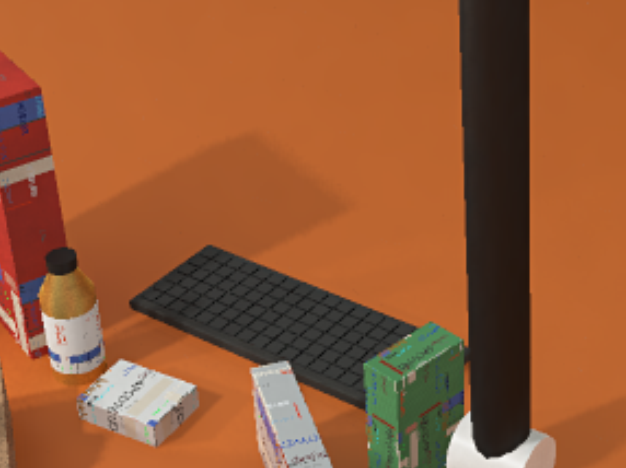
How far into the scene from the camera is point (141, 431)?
5.088 feet

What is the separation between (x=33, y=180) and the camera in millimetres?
1579

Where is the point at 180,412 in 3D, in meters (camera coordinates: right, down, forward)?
(-0.128, 0.174, 1.570)

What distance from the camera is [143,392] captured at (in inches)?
62.18

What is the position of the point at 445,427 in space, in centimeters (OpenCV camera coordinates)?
(11.7, 17.2, 140.4)

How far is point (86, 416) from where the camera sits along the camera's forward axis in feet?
5.20

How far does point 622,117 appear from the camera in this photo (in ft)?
6.67

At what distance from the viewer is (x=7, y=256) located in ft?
5.32

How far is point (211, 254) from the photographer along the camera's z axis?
179.2 cm

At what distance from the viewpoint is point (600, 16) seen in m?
2.28

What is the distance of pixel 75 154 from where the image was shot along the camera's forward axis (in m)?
2.03
